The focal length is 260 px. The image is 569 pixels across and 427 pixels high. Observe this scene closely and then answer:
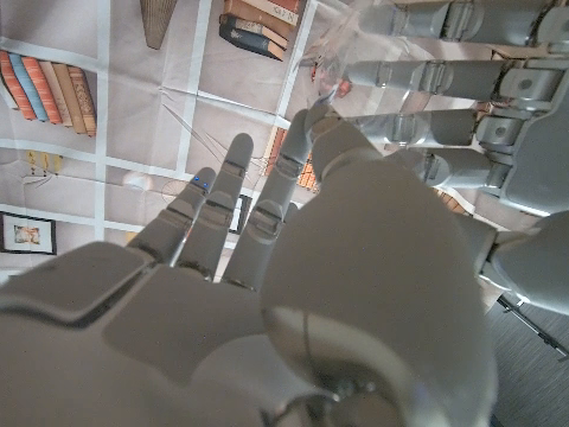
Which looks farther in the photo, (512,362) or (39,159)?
(512,362)

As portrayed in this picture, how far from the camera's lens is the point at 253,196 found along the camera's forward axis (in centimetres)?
60.8

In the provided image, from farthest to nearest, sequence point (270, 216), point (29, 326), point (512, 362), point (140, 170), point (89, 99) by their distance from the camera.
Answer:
point (512, 362) > point (140, 170) > point (89, 99) > point (270, 216) > point (29, 326)

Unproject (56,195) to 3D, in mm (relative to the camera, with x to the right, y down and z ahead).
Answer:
(-477, -35, 521)

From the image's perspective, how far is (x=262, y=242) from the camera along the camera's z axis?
4.92 inches

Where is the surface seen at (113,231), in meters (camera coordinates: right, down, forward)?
(-0.394, 0.039, 0.580)

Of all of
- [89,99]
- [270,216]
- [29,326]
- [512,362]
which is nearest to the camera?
[29,326]

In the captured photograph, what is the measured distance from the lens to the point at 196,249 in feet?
0.379

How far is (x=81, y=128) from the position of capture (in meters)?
0.479

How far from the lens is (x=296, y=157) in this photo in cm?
14.0

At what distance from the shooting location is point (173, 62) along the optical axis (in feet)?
1.525

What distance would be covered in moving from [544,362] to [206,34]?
215.9 cm

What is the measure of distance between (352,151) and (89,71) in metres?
0.543

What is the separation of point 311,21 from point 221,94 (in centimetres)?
19.9

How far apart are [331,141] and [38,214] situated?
0.688 meters

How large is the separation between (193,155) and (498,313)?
208.4 centimetres

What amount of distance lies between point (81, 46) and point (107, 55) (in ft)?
0.129

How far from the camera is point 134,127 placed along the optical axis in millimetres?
496

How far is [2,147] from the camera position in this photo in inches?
18.20

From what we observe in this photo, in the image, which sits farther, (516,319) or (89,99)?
(516,319)

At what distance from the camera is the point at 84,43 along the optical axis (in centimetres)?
42.7

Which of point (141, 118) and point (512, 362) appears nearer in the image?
point (141, 118)

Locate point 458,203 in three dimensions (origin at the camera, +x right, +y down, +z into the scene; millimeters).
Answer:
(460, -23, 736)
